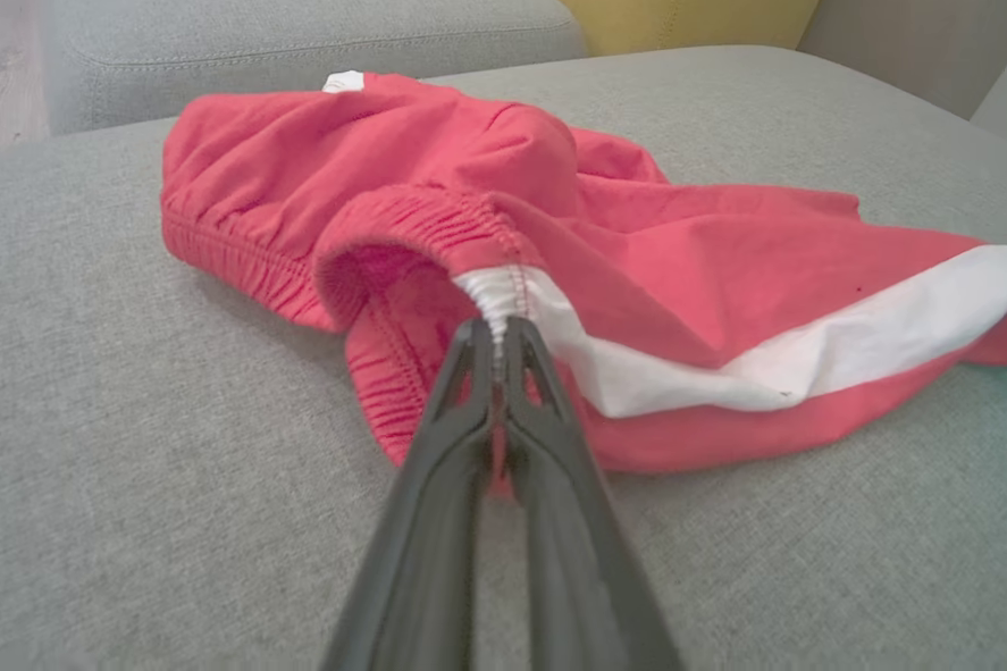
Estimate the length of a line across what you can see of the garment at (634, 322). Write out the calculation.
Actual span ≈ 26.6 cm
Opposite edges: (163, 216), (920, 387)
Apparent span = √((920 − 163)² + (387 − 216)²) = 776 px
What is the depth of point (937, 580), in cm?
16.1
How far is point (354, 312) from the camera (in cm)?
14.2
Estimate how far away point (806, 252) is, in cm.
20.4
